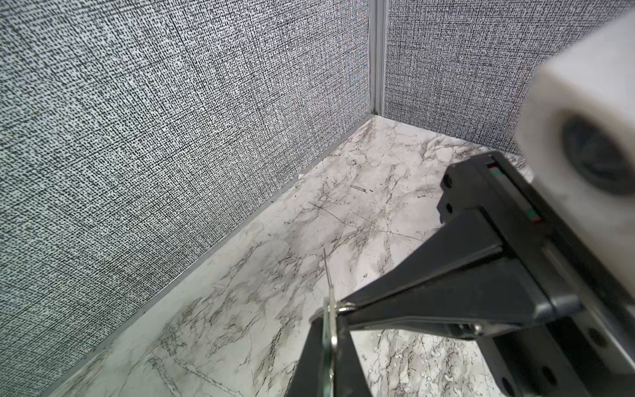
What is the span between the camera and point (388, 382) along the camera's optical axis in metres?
0.298

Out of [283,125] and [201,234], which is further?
[283,125]

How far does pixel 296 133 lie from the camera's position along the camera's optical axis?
22.67 inches

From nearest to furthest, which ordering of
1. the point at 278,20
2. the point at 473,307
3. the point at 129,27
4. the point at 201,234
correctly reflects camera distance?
1. the point at 473,307
2. the point at 129,27
3. the point at 278,20
4. the point at 201,234

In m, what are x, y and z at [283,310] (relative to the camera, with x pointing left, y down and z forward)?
(0.073, 0.170, 0.377)

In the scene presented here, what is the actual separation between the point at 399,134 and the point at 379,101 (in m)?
0.180

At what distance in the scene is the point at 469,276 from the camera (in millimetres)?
90

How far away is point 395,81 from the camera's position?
2.271 ft

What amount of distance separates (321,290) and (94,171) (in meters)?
0.384

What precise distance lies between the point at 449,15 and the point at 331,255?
0.583m

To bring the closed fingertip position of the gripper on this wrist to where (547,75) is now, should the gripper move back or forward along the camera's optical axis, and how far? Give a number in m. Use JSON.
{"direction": "back", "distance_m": 0.038}

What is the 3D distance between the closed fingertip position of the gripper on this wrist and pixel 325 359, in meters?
0.026

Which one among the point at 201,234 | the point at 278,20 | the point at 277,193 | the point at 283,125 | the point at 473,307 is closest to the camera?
the point at 473,307

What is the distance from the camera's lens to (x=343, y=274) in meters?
0.402

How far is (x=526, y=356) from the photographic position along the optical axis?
105 mm

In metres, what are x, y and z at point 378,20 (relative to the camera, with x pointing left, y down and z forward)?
(-0.141, -0.470, 0.606)

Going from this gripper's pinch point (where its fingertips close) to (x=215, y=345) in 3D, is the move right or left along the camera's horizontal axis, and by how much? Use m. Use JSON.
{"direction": "left", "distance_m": 0.180}

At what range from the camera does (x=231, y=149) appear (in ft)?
1.527

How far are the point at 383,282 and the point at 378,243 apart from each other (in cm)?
33.6

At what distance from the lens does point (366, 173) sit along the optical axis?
1.840 feet

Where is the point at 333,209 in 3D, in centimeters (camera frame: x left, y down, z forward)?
(-1.6, 1.3, 50.3)

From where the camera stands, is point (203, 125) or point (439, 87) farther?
point (439, 87)

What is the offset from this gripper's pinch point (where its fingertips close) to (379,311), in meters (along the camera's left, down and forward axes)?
(-0.025, -0.005, 0.007)

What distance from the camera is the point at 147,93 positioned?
33.0 centimetres

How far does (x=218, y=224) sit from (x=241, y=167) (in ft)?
0.430

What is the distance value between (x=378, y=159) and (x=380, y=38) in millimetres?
336

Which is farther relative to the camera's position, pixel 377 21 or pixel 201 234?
pixel 377 21
